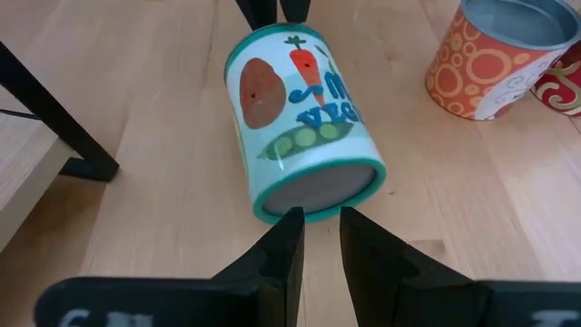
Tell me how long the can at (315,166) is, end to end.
9.8 cm
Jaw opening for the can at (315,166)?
5.4 cm
